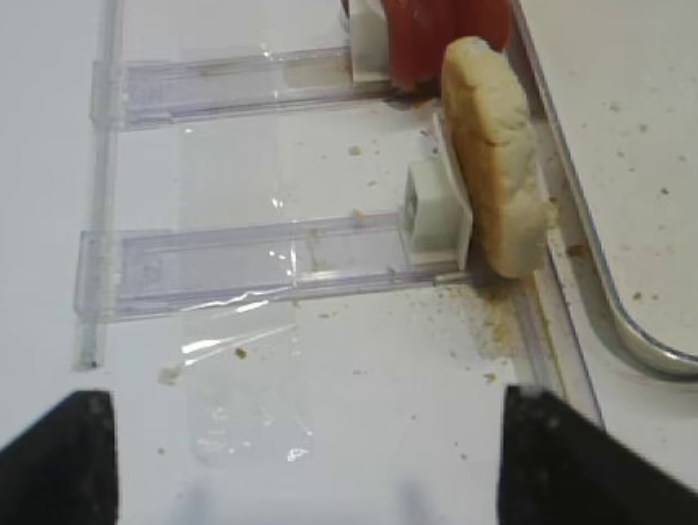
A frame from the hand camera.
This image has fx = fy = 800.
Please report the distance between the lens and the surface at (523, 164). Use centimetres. 20.2cm.
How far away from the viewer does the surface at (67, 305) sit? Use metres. 0.242m.
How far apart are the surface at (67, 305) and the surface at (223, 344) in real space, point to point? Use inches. 2.0in.
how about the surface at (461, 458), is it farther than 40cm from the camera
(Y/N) N.
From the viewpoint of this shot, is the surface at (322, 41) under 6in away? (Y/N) N.
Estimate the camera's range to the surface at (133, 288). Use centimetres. 24.5cm.
